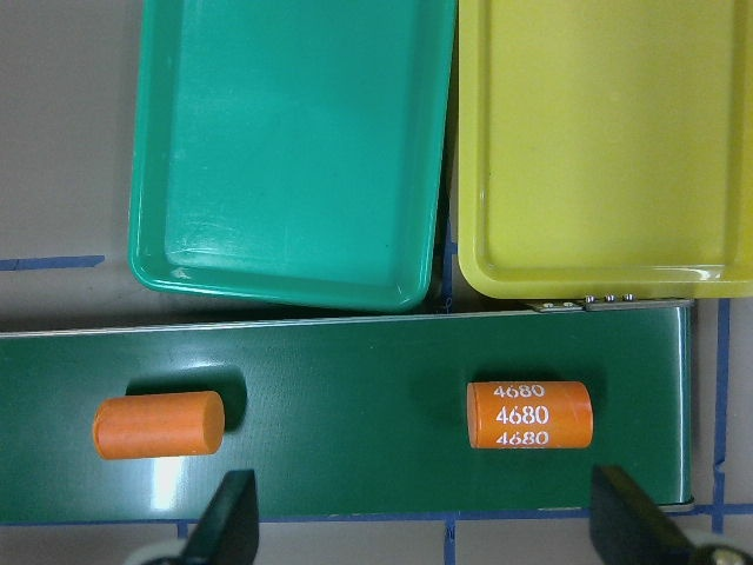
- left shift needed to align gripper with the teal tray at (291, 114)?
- yes
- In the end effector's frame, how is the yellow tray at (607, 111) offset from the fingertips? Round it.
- 18 cm to the right, 17 cm up, 32 cm forward
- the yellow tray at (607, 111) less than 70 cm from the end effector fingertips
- yes
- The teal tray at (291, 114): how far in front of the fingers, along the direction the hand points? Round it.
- about 33 cm
